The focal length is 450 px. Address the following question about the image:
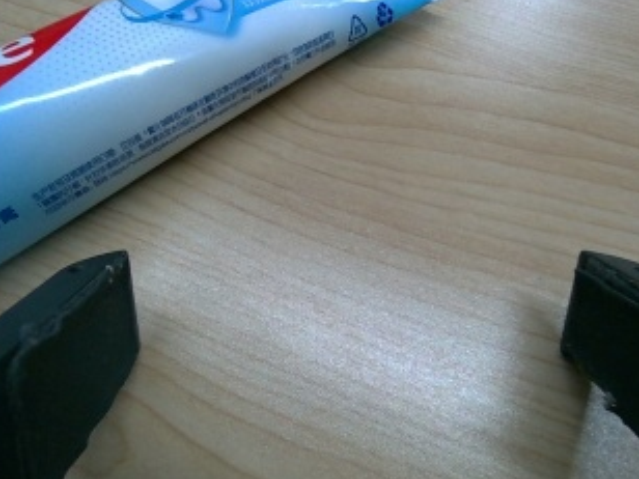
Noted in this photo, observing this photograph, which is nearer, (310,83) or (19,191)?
(19,191)

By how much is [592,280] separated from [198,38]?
3.79 inches

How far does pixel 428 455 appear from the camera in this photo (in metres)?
0.090

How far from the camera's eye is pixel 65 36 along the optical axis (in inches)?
3.83

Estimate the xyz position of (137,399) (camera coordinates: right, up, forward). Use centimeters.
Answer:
(-3.8, -3.4, 9.4)

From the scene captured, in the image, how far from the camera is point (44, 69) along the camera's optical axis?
0.301 ft

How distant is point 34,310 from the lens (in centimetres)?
6.3

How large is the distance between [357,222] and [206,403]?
2.16 inches

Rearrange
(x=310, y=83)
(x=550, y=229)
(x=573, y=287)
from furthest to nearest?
1. (x=310, y=83)
2. (x=550, y=229)
3. (x=573, y=287)

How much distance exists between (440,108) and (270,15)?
0.054 metres

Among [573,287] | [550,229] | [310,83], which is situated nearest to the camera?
[573,287]

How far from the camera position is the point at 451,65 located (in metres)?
0.139

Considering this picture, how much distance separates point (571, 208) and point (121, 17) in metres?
0.119

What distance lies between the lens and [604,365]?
77 millimetres

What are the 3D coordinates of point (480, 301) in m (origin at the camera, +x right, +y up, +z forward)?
(0.037, -0.014, 0.105)

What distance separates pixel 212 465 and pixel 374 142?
0.291 ft

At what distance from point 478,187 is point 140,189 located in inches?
3.50

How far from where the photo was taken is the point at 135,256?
0.109 m

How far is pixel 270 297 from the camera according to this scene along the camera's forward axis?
10.5 centimetres

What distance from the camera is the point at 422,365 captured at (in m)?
0.098

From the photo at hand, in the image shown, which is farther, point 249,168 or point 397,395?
point 249,168

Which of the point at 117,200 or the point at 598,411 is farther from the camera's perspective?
the point at 117,200

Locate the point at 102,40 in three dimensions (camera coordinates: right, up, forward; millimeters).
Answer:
(-48, 44, 99)
